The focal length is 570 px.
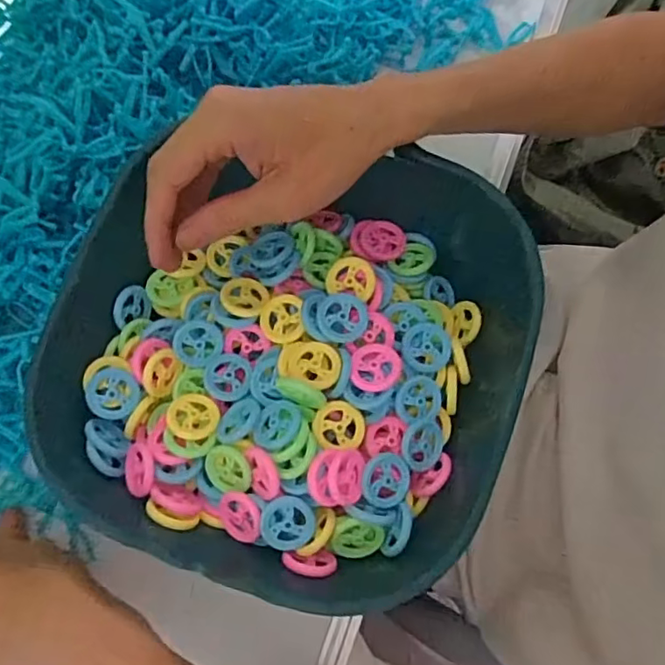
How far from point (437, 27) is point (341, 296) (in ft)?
0.83

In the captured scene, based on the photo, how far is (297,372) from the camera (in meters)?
0.33

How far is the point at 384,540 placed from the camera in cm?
31.9

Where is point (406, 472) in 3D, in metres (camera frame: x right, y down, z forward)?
(0.042, 0.079, 0.323)

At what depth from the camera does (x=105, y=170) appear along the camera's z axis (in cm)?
38.5

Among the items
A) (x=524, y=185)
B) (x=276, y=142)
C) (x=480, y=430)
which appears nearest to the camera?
(x=276, y=142)

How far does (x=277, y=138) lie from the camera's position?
0.26 m

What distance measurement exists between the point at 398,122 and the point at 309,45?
0.564ft

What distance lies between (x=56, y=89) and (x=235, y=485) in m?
0.30

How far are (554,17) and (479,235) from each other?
21.0 centimetres

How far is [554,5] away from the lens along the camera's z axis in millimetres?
456

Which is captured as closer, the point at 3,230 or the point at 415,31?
the point at 3,230

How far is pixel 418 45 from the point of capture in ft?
1.44

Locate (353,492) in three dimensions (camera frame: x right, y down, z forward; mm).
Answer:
(12, 86, 309)

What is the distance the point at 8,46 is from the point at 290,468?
393 millimetres

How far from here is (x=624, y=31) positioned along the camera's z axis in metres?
0.34

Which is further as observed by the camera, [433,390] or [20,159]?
[20,159]

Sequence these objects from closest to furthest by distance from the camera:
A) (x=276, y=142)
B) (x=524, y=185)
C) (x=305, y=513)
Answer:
(x=276, y=142) < (x=305, y=513) < (x=524, y=185)

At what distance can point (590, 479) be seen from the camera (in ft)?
1.28

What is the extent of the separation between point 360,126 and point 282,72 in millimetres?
182

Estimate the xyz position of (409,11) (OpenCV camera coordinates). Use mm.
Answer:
(59, -246, 440)

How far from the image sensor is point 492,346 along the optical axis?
0.36 meters
